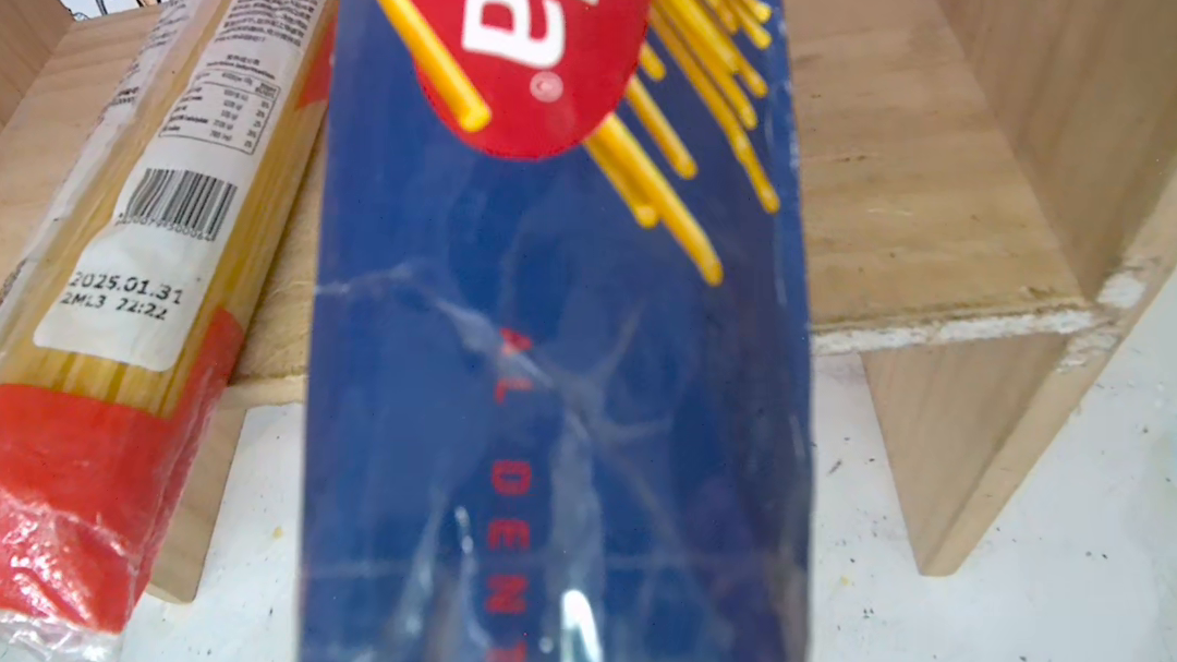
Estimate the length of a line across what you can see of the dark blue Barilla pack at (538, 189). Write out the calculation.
Actual size ≈ 5.2 cm
Edge pixels: (325, 185), (798, 194)
Size in the image = √((798 - 325)² + (194 - 185)²) = 473 px
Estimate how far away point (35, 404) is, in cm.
17.4
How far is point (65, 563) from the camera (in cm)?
16.1
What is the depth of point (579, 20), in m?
0.08
